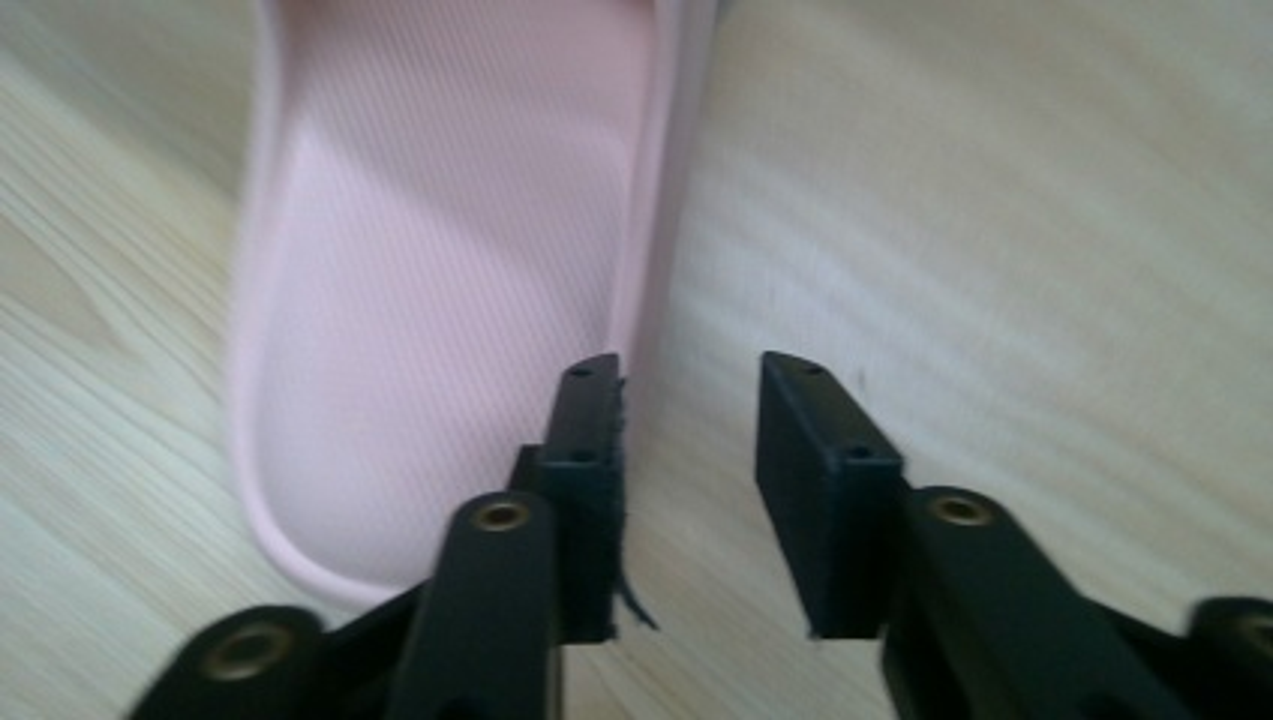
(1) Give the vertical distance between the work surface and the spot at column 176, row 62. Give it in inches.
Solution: 0.0
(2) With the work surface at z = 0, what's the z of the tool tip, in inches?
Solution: 2.0
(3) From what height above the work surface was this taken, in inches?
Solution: 6.4
